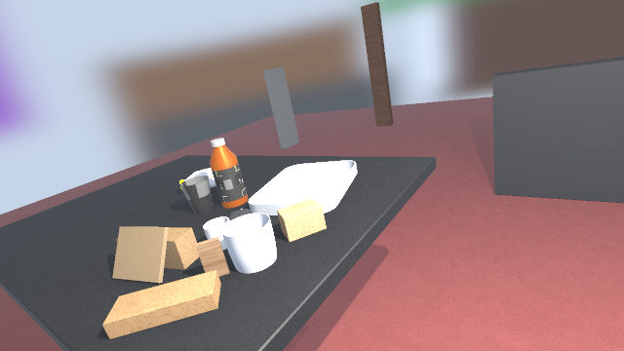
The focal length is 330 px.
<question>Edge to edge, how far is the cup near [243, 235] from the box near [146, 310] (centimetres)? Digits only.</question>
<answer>2.9</answer>
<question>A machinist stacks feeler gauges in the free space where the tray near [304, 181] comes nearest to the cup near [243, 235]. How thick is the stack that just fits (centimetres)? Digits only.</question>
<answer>11.5</answer>
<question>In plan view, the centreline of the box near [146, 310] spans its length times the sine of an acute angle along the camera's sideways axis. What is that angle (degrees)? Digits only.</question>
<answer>83</answer>
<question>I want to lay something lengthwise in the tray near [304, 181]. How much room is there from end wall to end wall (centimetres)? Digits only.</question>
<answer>24.1</answer>
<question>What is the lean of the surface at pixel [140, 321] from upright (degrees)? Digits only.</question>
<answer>0</answer>
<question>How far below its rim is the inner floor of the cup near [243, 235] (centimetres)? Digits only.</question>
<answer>5.9</answer>
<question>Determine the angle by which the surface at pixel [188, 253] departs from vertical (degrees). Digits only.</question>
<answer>0</answer>
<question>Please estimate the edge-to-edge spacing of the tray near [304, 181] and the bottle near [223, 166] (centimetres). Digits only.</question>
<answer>3.7</answer>
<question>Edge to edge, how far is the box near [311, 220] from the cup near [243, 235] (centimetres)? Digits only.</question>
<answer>2.7</answer>
